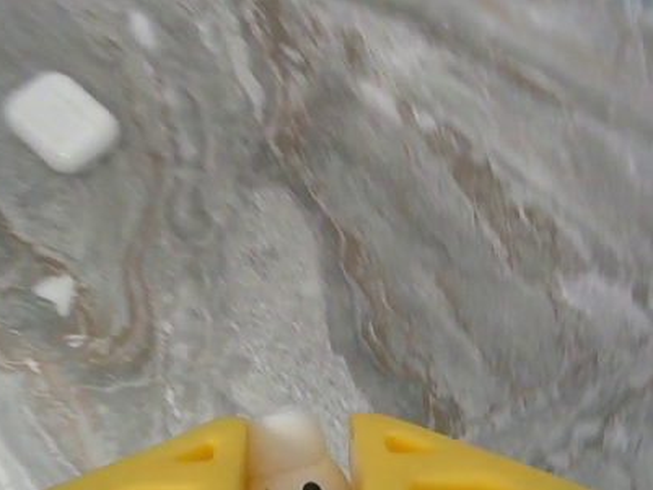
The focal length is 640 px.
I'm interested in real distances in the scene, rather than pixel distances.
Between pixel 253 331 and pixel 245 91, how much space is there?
151 millimetres

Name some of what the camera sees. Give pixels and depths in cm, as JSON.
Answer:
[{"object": "closed white case", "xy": [61, 119], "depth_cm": 33.0}]

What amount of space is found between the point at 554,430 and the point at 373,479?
0.921 feet

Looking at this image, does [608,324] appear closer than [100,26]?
Yes

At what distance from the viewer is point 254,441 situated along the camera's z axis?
0.089m

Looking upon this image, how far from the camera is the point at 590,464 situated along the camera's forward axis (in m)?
0.322

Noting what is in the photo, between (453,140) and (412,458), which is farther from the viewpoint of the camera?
(453,140)

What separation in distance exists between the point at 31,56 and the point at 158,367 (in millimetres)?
208

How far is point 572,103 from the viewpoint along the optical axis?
423 mm

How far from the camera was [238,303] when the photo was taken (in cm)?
32.6

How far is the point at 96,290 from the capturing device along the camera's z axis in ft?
1.035

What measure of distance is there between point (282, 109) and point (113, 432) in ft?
0.668

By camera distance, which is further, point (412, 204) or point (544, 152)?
point (544, 152)

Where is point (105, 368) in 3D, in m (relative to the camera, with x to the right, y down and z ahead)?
(-0.105, 0.059, 0.301)

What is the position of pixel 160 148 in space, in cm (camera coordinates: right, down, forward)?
(-9.5, -5.5, 35.6)

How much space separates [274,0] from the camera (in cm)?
41.9

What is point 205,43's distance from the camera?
394mm

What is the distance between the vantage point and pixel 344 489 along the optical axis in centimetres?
8.9
